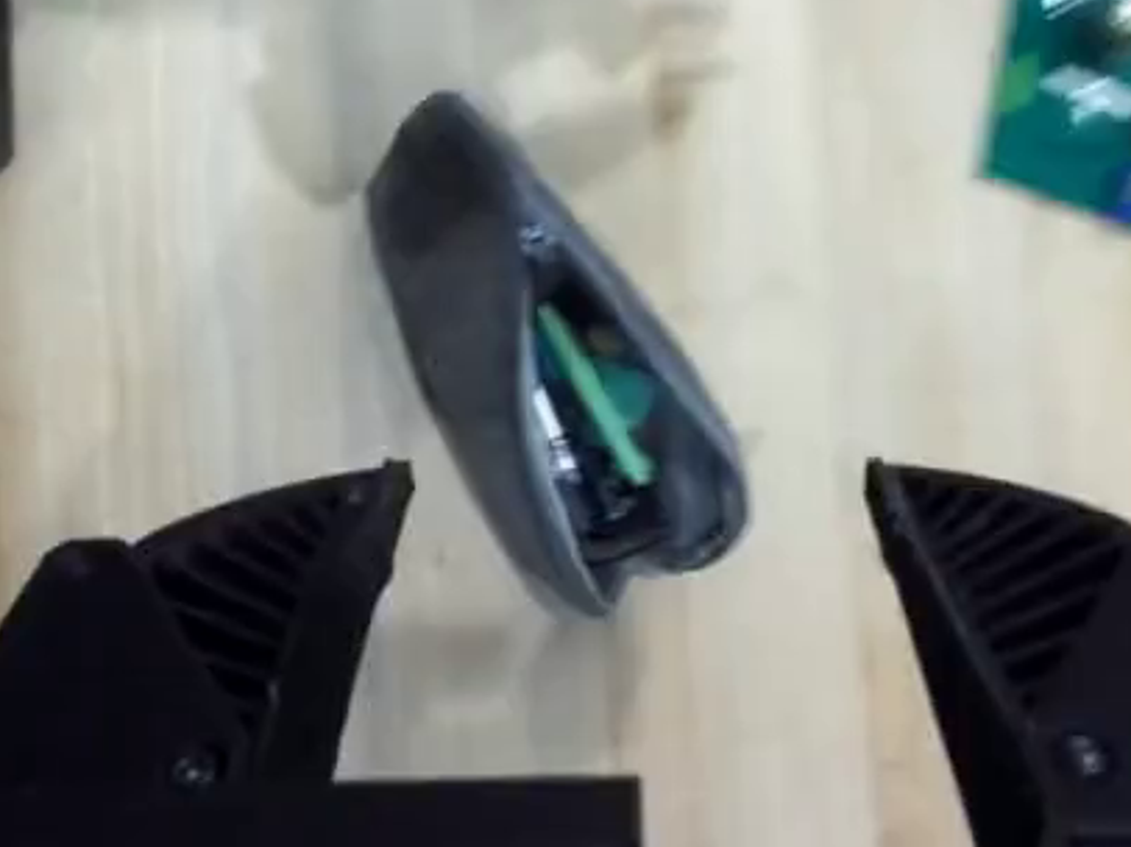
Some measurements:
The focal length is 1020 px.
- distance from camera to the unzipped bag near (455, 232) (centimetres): 41.6
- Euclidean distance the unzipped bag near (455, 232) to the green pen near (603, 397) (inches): 3.9
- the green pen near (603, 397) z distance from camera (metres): 0.459
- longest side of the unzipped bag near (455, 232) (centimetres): 22.9
